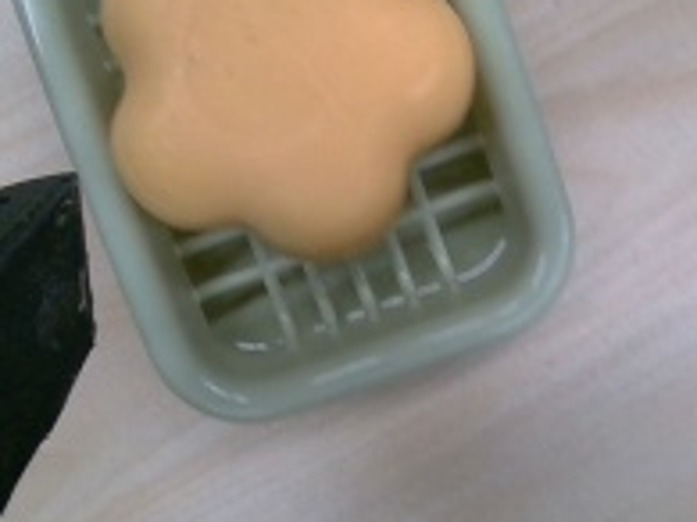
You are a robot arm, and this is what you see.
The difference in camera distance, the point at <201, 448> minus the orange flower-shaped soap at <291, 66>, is 5.3 cm.
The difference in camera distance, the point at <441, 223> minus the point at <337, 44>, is 3.0 cm.
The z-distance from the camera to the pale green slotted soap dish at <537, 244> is 14.8 cm.
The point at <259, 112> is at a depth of 13.1 cm.
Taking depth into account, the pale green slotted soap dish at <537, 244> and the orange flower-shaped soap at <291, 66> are 5.7 cm apart.
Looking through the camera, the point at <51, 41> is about 14.7 cm away.
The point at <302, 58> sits 13.1 cm from the camera.
